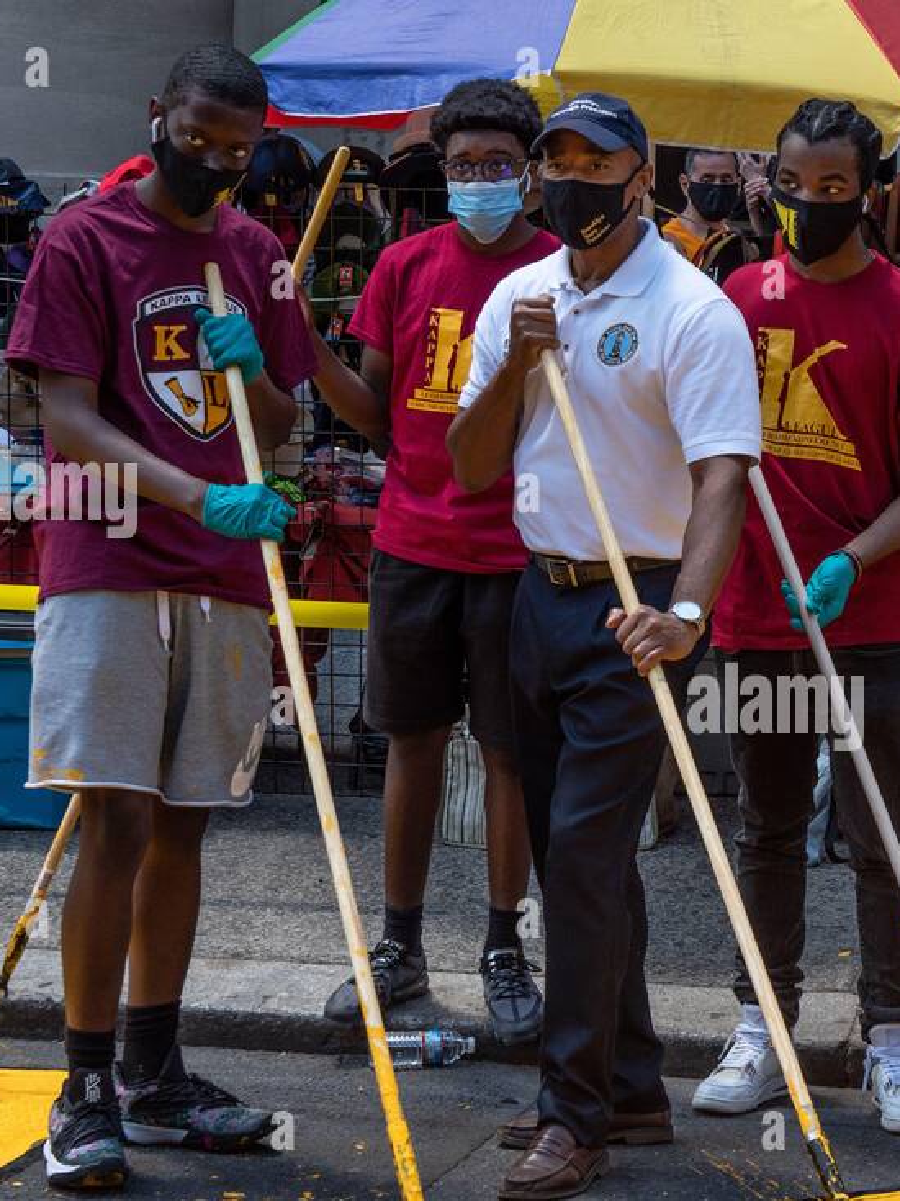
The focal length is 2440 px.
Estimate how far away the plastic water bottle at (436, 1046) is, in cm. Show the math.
Opposite edges: (388, 1049), (476, 1046)
Actual span ≈ 21.2 cm
Span in the image = √((476 - 388)² + (1049 - 1046)²) = 88 px
Depth = focal length · actual span / span in the image = 2440 · 21.2 / 88 = 587.8 cm
